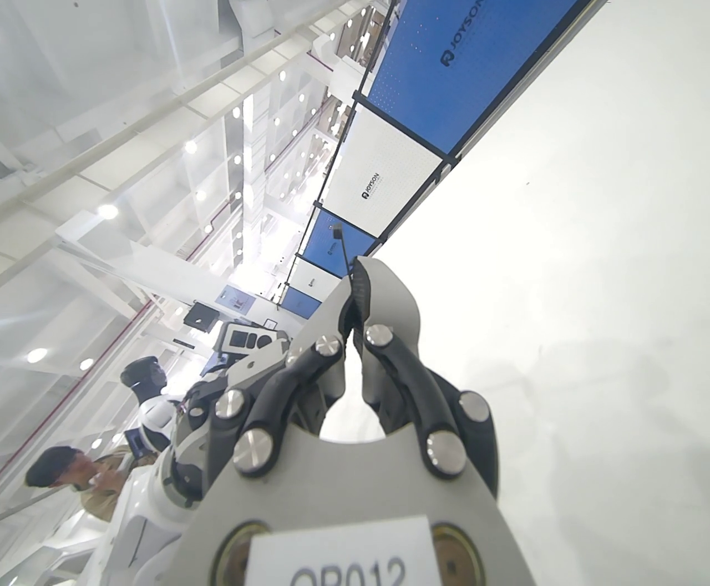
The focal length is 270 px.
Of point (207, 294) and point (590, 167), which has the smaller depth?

Looks like point (590, 167).

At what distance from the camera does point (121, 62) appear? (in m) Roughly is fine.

The camera is 5.1 meters from point (121, 62).

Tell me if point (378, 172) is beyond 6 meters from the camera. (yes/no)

no

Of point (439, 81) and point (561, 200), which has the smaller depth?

Pretty sure it's point (561, 200).

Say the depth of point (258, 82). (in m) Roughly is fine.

6.6 meters or so.

